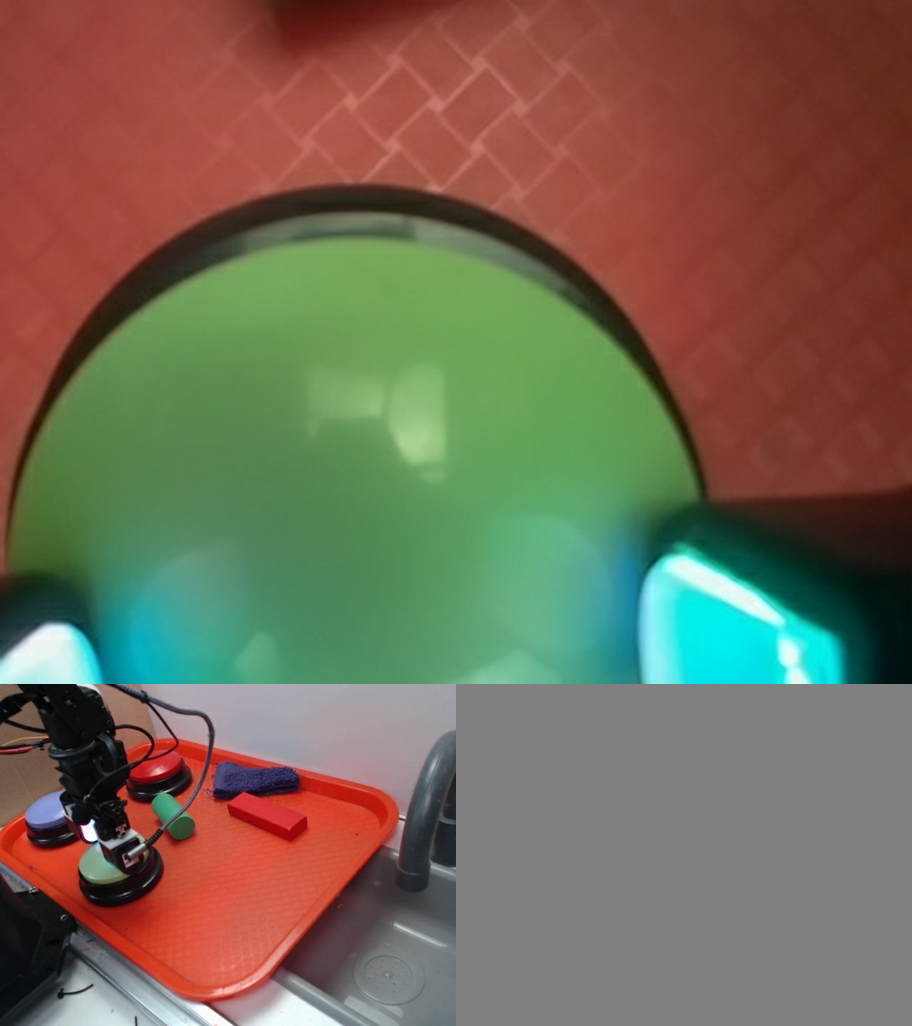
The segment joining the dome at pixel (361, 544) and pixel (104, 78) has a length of 3in.
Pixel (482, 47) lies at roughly 4in from the camera.
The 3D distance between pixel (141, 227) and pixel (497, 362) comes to 2in.
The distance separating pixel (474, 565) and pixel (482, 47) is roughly 3in.
